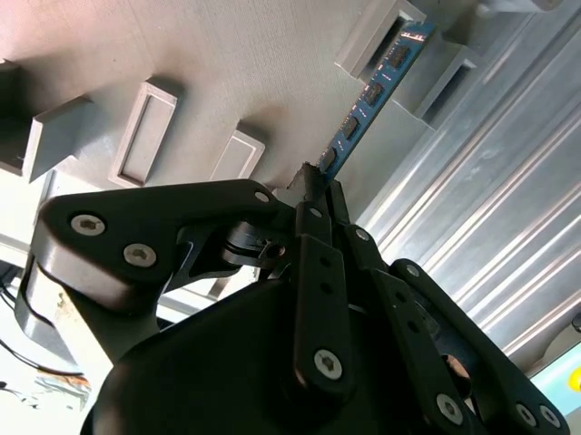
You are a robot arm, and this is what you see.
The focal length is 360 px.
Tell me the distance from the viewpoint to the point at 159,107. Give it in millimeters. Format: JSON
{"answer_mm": 172}
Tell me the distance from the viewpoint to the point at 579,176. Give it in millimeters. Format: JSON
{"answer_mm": 216}
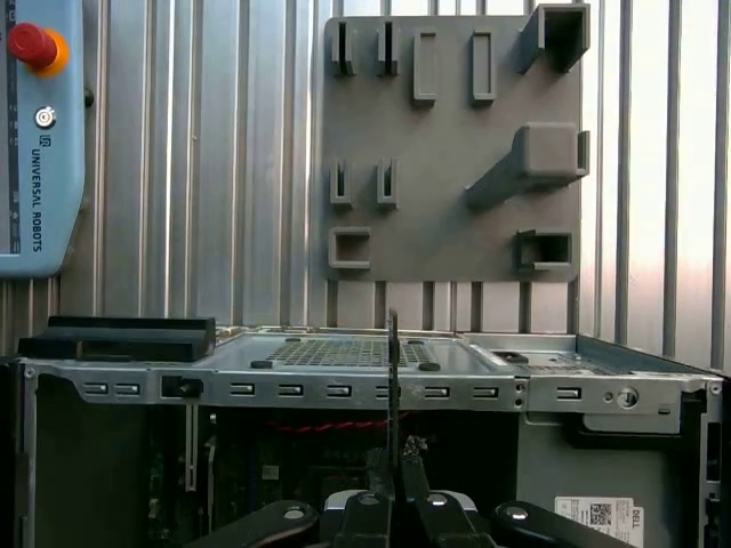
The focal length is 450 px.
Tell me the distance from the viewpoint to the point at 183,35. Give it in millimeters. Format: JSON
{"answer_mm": 377}
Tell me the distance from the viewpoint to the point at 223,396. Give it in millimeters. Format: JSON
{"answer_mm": 206}
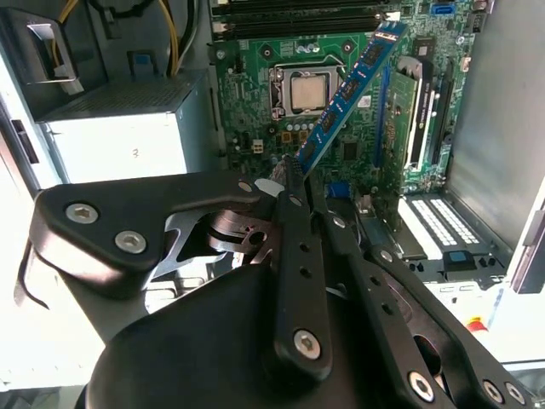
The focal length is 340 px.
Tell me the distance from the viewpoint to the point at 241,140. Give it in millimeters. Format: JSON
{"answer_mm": 355}
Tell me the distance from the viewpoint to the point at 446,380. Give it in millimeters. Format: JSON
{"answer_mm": 85}
